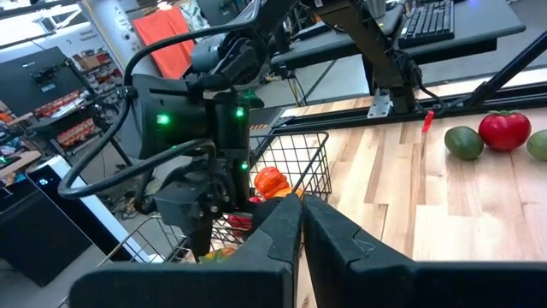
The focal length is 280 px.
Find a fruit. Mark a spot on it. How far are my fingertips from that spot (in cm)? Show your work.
Where the fingertips would meet: pixel (301, 205), depth ≈ 11.0 cm
Fruit: pixel (464, 144), depth ≈ 47.5 cm
Forward = object depth - fingertip depth = 47.5 - 11.0 = 36.5 cm
Right of the fingertips ≈ 31.6 cm
Down from the fingertips ≈ -4.0 cm
Straight-line distance = √(forward² + right² + down²) = √(36.5² + 31.6² + (-4.0)²) = 48.4 cm
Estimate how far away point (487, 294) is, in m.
0.036
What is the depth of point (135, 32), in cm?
528.0
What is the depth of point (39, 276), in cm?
206.6
